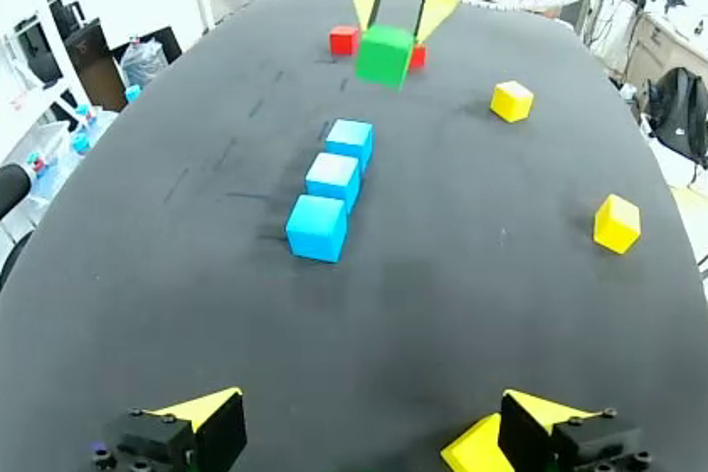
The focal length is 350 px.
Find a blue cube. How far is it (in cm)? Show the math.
Position in the image: (315, 229)
Edges: (311, 257), (321, 197)
Apparent size = √((321 − 311)² + (257 − 197)²) = 61 px
Actual size ≈ 3.9 cm
Distance from the camera = focal length × actual size ÷ apparent size = 350 × 3.9 ÷ 61 = 22.4 cm
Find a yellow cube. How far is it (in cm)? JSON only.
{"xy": [618, 229], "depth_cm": 22.3}
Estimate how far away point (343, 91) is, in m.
0.347
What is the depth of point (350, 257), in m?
0.236
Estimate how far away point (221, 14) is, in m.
2.333
